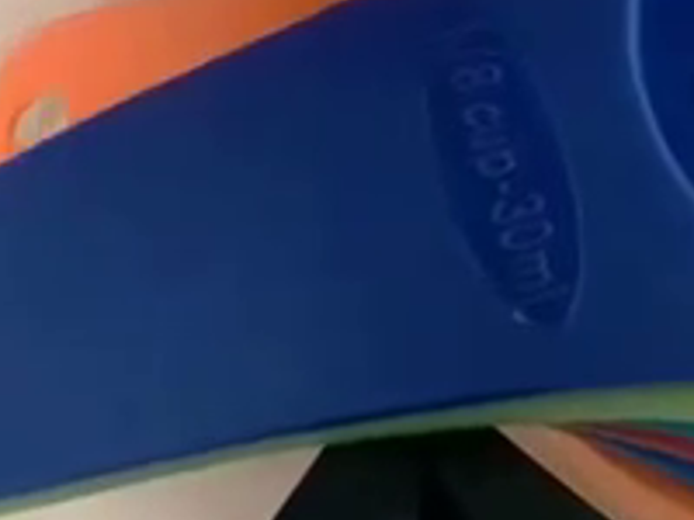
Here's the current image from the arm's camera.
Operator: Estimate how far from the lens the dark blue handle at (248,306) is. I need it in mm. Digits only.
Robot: 91
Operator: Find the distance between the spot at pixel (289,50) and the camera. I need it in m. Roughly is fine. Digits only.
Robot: 0.09
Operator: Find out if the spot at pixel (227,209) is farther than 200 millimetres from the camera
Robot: No.
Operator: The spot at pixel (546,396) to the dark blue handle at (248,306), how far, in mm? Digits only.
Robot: 25
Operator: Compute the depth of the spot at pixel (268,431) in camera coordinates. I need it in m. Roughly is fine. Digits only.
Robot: 0.09
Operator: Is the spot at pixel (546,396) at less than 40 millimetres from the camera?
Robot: No.
